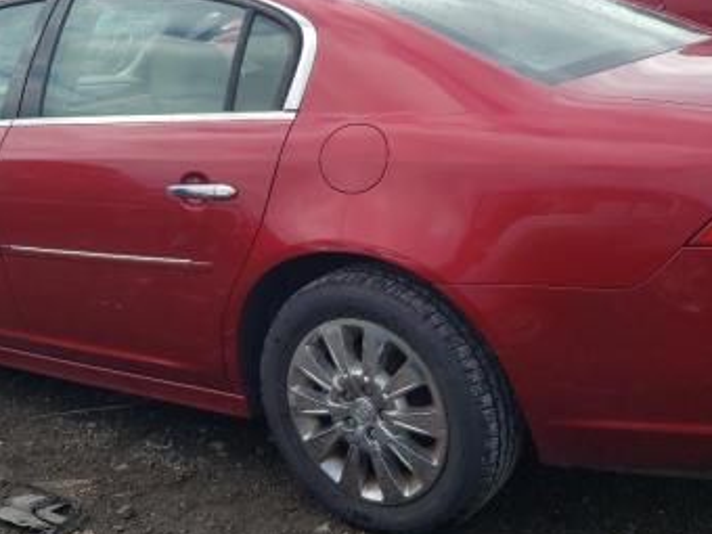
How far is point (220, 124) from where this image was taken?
3095 mm

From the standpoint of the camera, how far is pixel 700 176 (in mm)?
2354

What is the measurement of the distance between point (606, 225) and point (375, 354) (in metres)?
0.72

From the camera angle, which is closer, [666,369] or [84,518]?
[666,369]

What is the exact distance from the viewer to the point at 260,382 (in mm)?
3180

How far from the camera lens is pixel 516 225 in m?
2.55

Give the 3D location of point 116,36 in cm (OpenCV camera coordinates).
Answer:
(-76, -73, 350)

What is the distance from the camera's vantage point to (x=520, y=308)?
2567 mm

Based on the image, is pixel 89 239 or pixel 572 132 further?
pixel 89 239

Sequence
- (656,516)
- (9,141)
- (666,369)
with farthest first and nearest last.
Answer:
(9,141), (656,516), (666,369)

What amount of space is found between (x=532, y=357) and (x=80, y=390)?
2170 millimetres

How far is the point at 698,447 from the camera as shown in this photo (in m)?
2.53

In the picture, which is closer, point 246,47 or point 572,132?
point 572,132

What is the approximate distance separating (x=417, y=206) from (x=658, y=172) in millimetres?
578

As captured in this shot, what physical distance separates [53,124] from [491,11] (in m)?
1.41

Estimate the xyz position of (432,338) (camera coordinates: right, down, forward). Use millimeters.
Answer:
(184, 171, 2702)

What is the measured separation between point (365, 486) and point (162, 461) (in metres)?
0.85

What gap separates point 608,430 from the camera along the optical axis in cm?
260

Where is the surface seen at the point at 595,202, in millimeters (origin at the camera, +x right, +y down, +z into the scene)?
(526, -143, 2452)

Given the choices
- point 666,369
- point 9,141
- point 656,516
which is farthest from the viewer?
point 9,141

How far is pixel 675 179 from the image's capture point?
237 cm

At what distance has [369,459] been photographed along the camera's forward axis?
2988 mm

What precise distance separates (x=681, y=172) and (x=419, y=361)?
793 millimetres
